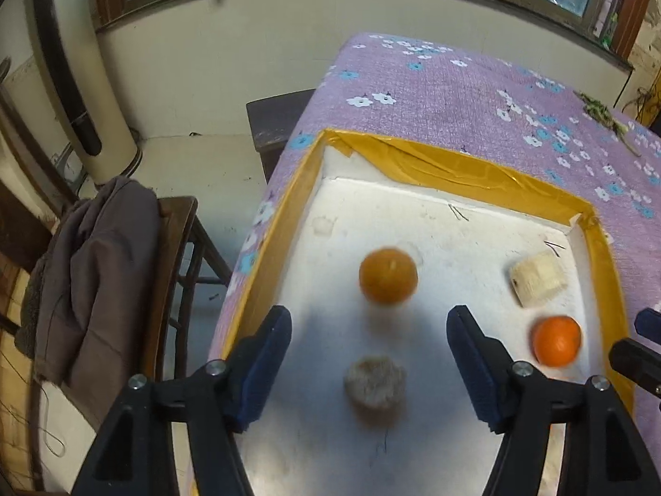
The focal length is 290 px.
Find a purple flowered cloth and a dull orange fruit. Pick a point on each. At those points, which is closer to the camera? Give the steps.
Purple flowered cloth: at (466, 99), depth ≈ 32.0 cm
Dull orange fruit: at (388, 275), depth ≈ 14.6 cm
Depths: 14.6 < 32.0
Closer: dull orange fruit
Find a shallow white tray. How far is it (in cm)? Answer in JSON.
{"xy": [297, 202], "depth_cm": 16.4}
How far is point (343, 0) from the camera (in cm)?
82.7
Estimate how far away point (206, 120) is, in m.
1.315
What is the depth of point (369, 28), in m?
0.921
